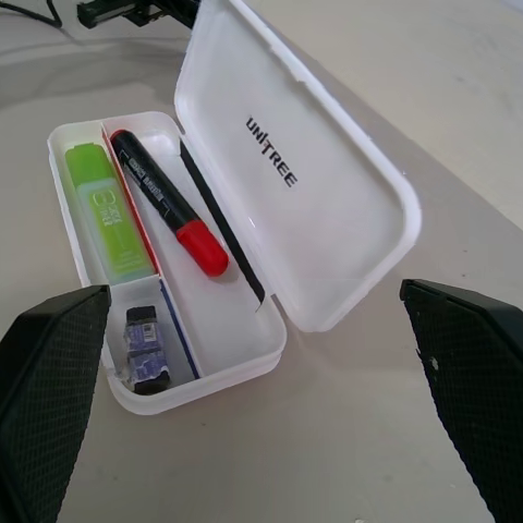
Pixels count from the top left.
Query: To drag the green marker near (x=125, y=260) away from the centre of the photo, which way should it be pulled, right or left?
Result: left
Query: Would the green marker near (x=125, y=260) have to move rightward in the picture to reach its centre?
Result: yes
